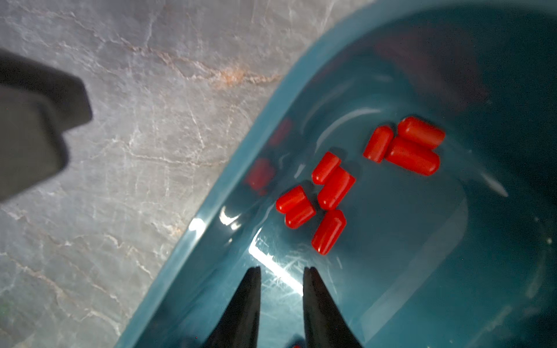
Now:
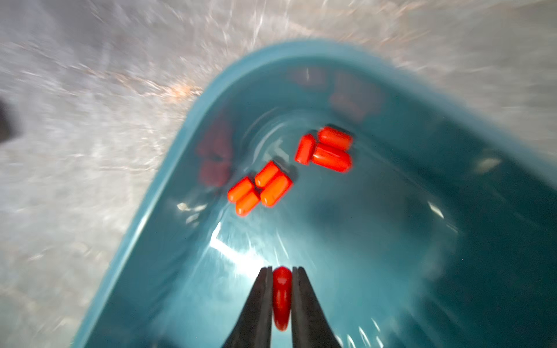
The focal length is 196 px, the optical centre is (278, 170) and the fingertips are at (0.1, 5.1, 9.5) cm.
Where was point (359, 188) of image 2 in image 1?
[443, 196]
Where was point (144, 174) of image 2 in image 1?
[184, 167]
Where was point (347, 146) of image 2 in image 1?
[436, 143]
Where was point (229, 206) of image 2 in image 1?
[276, 213]
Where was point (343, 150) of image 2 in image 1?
[430, 148]
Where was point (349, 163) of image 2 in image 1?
[436, 166]
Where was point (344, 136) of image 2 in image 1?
[433, 131]
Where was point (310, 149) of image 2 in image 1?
[386, 144]
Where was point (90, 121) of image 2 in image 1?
[129, 104]
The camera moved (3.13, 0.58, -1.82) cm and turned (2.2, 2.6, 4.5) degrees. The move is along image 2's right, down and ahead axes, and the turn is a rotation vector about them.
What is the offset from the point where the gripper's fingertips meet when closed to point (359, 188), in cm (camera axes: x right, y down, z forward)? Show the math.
Match in image 1: (443, 196)
Lens distortion: small
With the camera's turn undone = (443, 196) rotated by (-2.2, -2.6, -4.5) degrees = (431, 190)
Disparity in x = 431 − 359 = 72 px
Pixels from centre = 431 − 278 = 153 px
Depth = (focal length × move right − pixels from centre × move ahead) / disparity = (196 × 3.13 − 153 × (-1.82)) / 72 = (613.48 − (-278.46)) / 72 = 891.94 / 72 = 12.4 cm
Right of the camera = (x − centre x) × depth / focal length = (359 − 278) × 12.4 / 196 = 5.1 cm
Down from the camera = (y − centre y) × depth / focal length = (188 − 170) × 12.4 / 196 = 1.1 cm
From the fingertips = (right, down, depth) − fingertips = (5.1, 1.1, 12.4) − (0.1, 5.1, 9.5) = (5.0, -4.0, 2.9) cm
If I closed now, would that point be between the fingertips? no
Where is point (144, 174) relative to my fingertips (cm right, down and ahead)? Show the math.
Match in image 1: (184, 167)
Lens distortion: small
With the camera's turn undone = (184, 167) rotated by (-2.2, -2.6, -4.5) degrees = (173, 182)
Disparity in x = 173 − 144 = 29 px
Pixels from centre = 173 − 278 = -105 px
Depth = (focal length × move right − pixels from centre × move ahead) / disparity = (196 × 3.13 − (-105) × (-1.82)) / 29 = (613.48 − 191.1) / 29 = 422.38 / 29 = 14.6 cm
Right of the camera = (x − centre x) × depth / focal length = (144 − 278) × 14.6 / 196 = -10.0 cm
Down from the camera = (y − centre y) × depth / focal length = (174 − 170) × 14.6 / 196 = 0.3 cm
From the fingertips = (right, down, depth) − fingertips = (-10.0, 0.3, 14.6) − (0.1, 5.1, 9.5) = (-10.1, -4.8, 5.1) cm
If I closed now, would that point be between the fingertips? no
